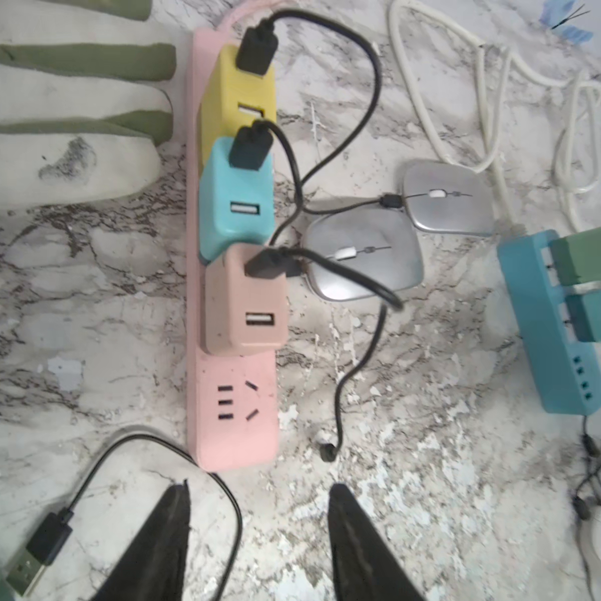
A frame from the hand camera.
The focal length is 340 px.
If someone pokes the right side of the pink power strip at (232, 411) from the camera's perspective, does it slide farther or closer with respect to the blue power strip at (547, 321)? farther
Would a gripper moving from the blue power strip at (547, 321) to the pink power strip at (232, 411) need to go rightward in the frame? no
